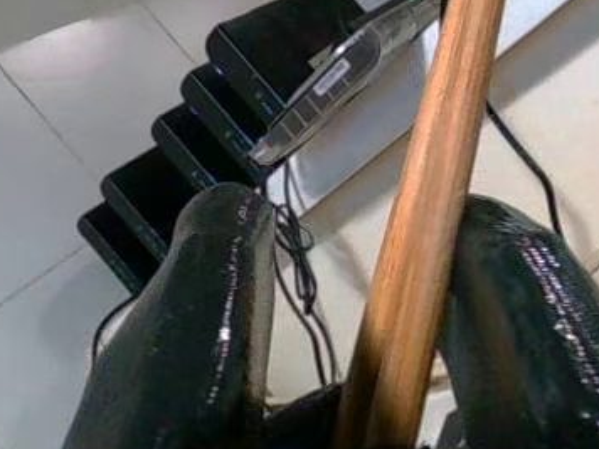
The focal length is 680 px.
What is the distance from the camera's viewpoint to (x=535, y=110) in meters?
0.366

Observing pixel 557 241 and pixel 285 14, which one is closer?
pixel 557 241

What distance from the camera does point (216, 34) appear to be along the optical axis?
49.0 centimetres

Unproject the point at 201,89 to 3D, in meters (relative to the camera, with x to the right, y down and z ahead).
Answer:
(-0.080, -0.111, 0.543)

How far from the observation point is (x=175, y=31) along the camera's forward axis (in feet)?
3.269

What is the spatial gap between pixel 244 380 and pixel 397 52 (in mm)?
312

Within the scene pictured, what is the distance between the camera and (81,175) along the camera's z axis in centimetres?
83.5

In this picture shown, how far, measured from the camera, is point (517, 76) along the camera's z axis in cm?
36.2

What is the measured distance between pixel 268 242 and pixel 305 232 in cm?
43.2

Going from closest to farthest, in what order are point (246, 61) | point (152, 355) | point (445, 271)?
point (152, 355) < point (445, 271) < point (246, 61)

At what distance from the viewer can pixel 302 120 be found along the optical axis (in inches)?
14.56

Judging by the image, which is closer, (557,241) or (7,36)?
(557,241)

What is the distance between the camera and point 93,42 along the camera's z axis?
908mm

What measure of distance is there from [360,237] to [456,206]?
1.315 feet

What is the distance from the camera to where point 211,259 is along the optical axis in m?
0.073

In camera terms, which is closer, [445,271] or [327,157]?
[445,271]

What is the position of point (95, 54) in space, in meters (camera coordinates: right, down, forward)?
(-0.281, -0.234, 0.904)

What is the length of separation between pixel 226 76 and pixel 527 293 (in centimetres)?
46.2

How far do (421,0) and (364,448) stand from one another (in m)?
0.308

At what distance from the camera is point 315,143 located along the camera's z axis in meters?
0.430

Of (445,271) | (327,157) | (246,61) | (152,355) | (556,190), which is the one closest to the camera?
(152,355)

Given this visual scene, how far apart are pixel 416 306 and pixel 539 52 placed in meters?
0.306

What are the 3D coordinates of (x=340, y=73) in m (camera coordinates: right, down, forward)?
(0.021, -0.078, 0.340)
